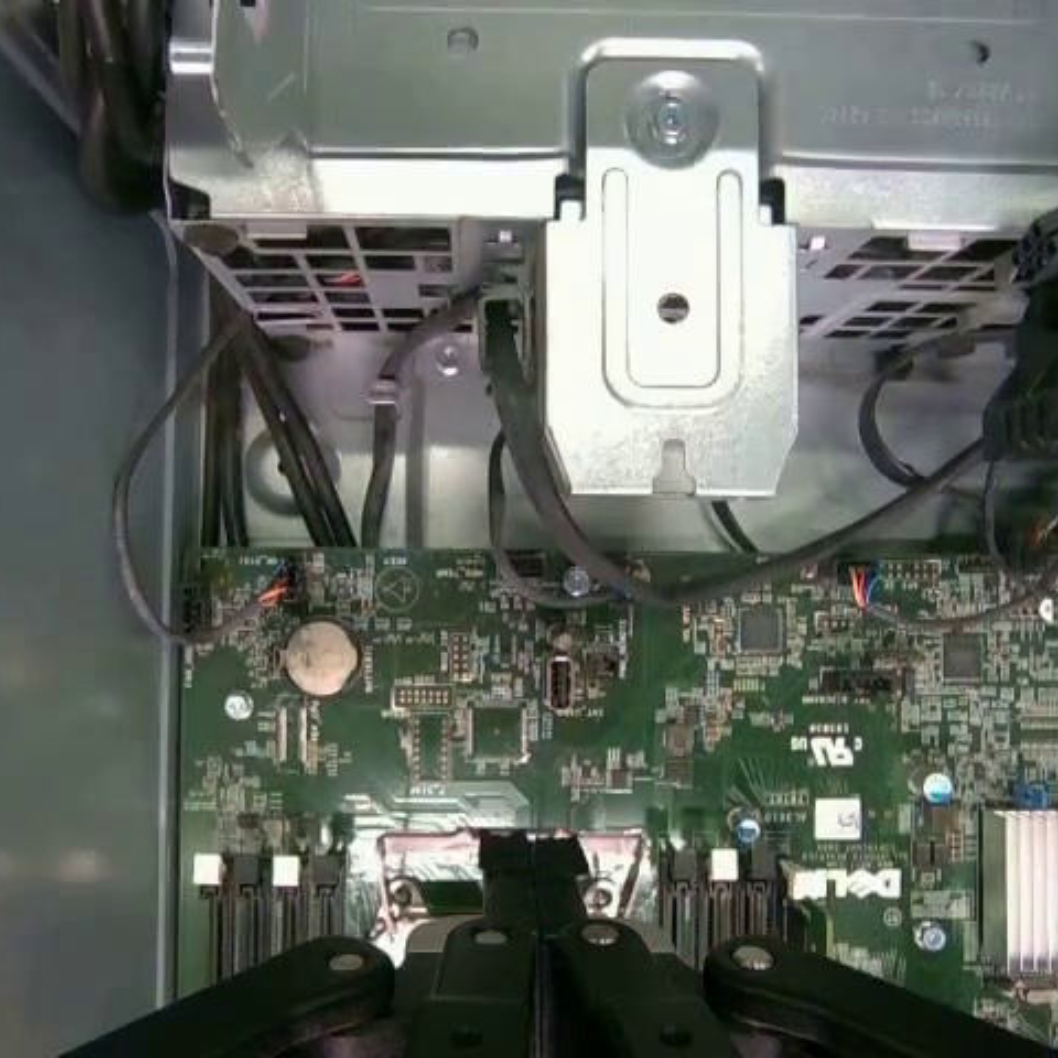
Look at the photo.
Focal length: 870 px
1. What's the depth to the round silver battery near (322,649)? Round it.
It's about 24 centimeters away.
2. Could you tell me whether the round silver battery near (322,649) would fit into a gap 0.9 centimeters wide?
no
